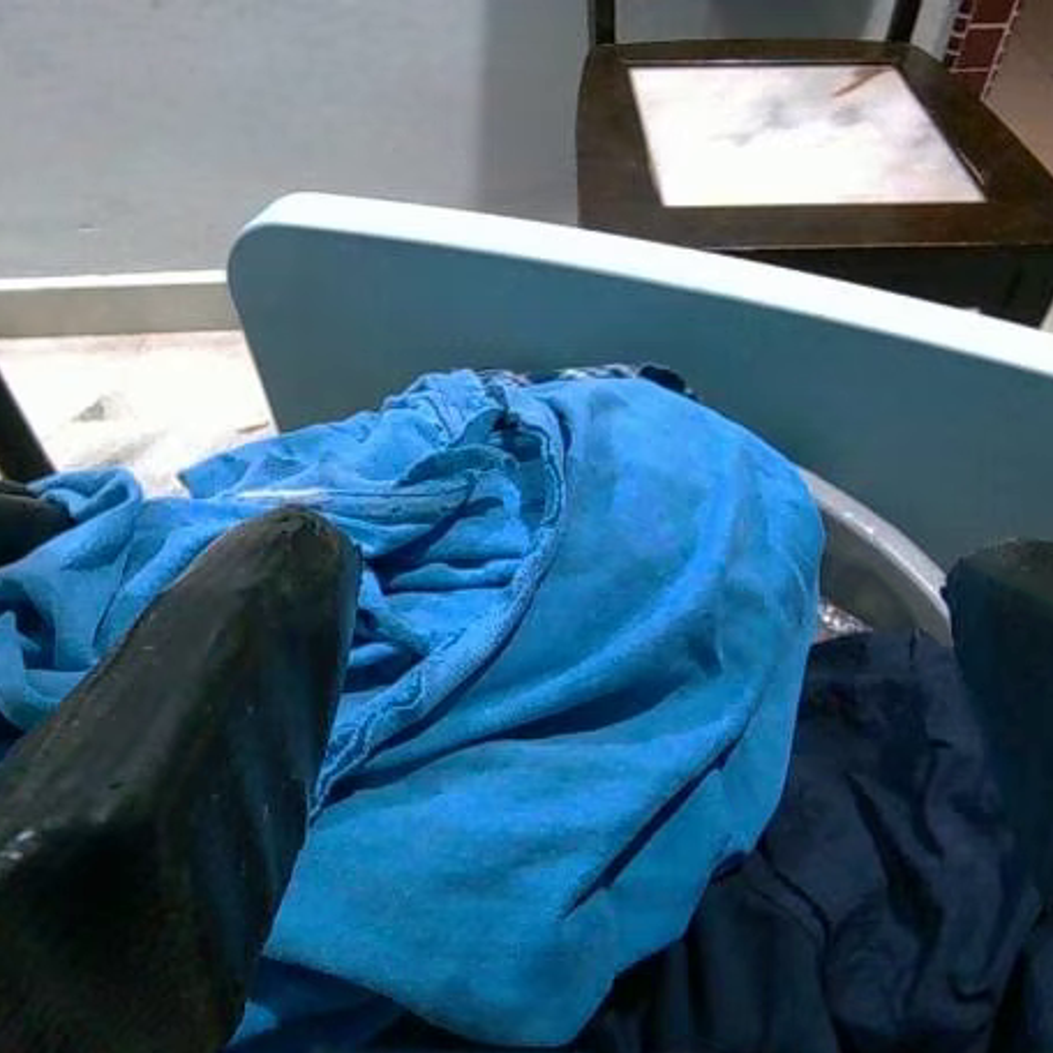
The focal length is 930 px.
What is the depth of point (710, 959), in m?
0.246
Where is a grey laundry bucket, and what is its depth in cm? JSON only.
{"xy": [878, 576], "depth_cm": 34.7}
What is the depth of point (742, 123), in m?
0.876
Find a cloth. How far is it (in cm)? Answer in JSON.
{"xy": [585, 610], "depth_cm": 24.2}
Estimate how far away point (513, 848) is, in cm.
20.3
